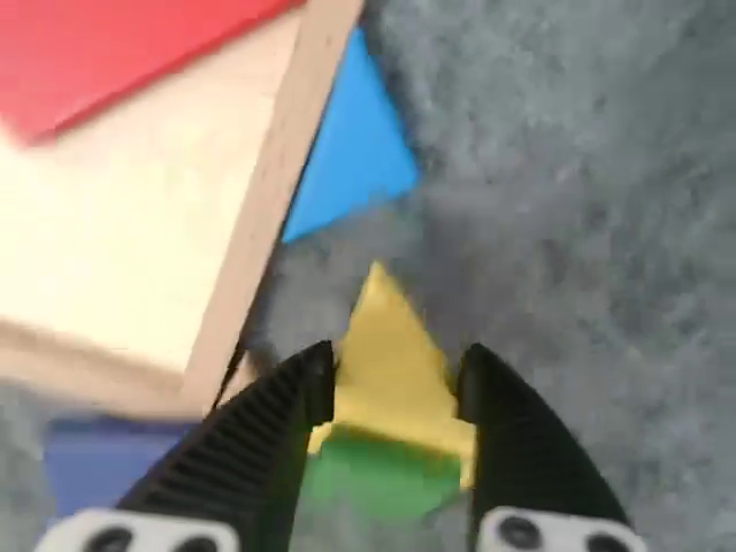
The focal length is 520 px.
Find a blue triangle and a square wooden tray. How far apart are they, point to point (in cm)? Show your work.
Blue triangle: at (351, 173), depth ~ 11.3 cm
Square wooden tray: at (280, 206), depth ~ 11.6 cm
Offset in the image plane ~ 1.7 cm
Depth offset = 11.6 - 11.3 = 0.3 cm
Straight-line distance = sqrt(offset in the image plane**2 + depth offset**2) = sqrt(1.7**2 + 0.3**2) = 1.7 cm
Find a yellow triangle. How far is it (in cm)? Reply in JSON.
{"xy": [391, 368], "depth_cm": 13.1}
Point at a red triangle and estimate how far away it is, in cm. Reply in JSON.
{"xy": [115, 46], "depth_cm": 10.1}
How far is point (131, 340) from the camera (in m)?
0.13
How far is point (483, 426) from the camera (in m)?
0.10
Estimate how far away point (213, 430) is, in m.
0.09
